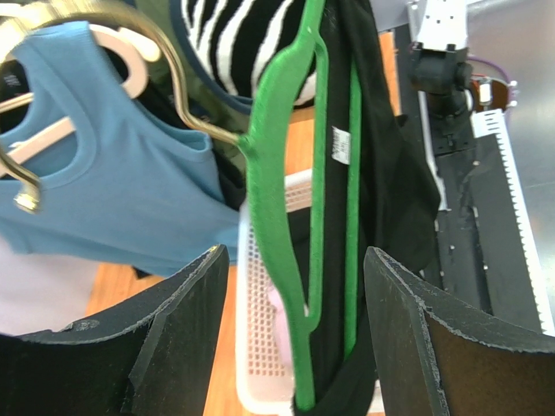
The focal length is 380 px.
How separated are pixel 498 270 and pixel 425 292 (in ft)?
1.664

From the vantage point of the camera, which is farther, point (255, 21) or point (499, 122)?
point (255, 21)

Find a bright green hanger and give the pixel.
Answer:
[269, 181]

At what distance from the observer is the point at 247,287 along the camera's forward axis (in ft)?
1.893

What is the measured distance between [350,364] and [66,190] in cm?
42.8

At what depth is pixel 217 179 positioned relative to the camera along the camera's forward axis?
21.05 inches

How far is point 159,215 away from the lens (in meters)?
0.562

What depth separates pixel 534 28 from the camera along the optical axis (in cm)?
66.1

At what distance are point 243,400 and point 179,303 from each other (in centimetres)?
46.8

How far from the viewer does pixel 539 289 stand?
0.483m

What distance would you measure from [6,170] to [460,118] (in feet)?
2.207

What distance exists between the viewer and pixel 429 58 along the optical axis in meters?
0.552

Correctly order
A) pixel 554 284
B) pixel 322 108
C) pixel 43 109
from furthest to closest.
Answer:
pixel 554 284
pixel 43 109
pixel 322 108

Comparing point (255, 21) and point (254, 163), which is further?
point (255, 21)

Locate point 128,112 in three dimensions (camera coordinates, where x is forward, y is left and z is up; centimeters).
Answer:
(40.0, 15.5, 9.9)

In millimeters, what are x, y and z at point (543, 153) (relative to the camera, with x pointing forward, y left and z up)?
(559, -414, 84)

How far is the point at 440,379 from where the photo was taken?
6.8cm

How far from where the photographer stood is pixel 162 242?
0.622 meters
